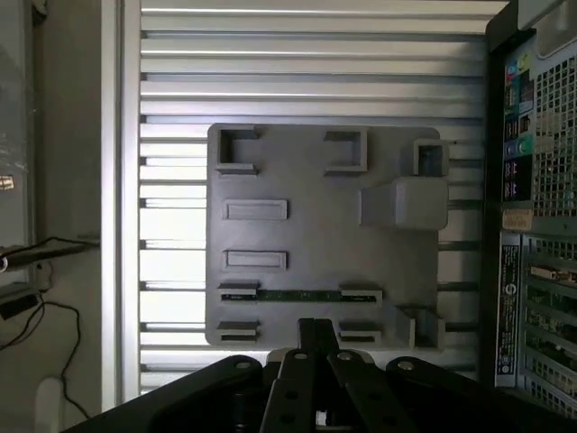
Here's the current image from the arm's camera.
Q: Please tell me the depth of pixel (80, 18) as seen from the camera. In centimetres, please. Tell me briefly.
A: Looking through the camera, pixel (80, 18) is about 115.1 cm away.
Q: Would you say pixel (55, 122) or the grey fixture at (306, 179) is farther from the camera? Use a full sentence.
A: Comparing how far pixel (55, 122) and the grey fixture at (306, 179) are from the camera, the farther is pixel (55, 122).
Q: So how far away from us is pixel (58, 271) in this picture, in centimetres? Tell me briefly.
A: The camera is separated from pixel (58, 271) by 119.2 cm.
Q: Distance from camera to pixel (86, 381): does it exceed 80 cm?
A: Yep.
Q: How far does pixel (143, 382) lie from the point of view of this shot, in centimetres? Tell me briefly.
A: The depth of pixel (143, 382) is 34.0 cm.
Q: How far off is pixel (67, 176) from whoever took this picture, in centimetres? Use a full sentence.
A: Judging by eye, pixel (67, 176) is 114.9 cm from the camera.
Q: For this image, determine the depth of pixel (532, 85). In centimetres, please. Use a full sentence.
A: Seen from the camera, pixel (532, 85) lies at a depth of 28.1 cm.
